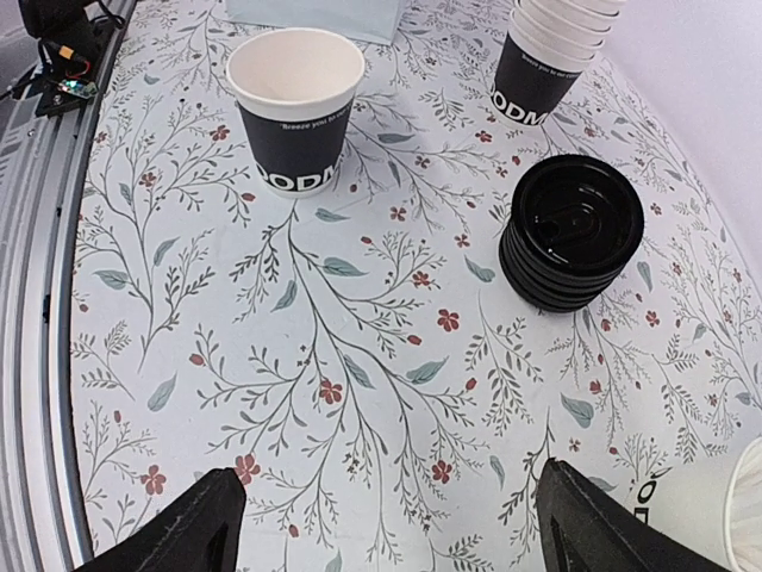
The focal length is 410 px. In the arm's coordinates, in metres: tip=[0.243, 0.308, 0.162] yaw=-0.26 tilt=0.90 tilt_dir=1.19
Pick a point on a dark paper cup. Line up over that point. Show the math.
Dark paper cup: pixel (536, 74)
Spot straight below the gripper: (351, 477)
Gap right in the picture ≈ 0.153 m
Gap up in the picture ≈ 0.305 m
Picture right, in the arm's axes = (cos(yaw), sin(yaw)) = (cos(-0.26), sin(-0.26)) = (0.966, -0.257)
Picture up, in the arm's axes = (-sin(yaw), cos(yaw)) = (0.257, 0.966)
Move = gap right · picture right + gap up · picture up = 0.153 · (0.966, -0.257) + 0.305 · (0.257, 0.966) = (0.226, 0.255) m
Target = tip + move = (0.243, 0.308) + (0.226, 0.255) = (0.469, 0.563) m
Distance to move = √(0.226² + 0.255²) = 0.341 m
Lined up before moving (within 0.02 m)? 0.341 ≥ 0.02, so no
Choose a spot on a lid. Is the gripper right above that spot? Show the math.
Lid: pixel (575, 209)
Spot straight below the gripper: (351, 477)
Gap right in the picture ≈ 0.152 m
Gap up in the picture ≈ 0.165 m
Picture right, in the arm's axes = (cos(yaw), sin(yaw)) = (cos(-0.26), sin(-0.26)) = (0.966, -0.257)
Picture up, in the arm's axes = (-sin(yaw), cos(yaw)) = (0.257, 0.966)
Move = gap right · picture right + gap up · picture up = 0.152 · (0.966, -0.257) + 0.165 · (0.257, 0.966) = (0.189, 0.120) m
Target = tip + move = (0.243, 0.308) + (0.189, 0.120) = (0.432, 0.428) m
Distance to move = √(0.189² + 0.120²) = 0.224 m
Lined up (within 0.02 m)? 0.224 ≥ 0.02, so no
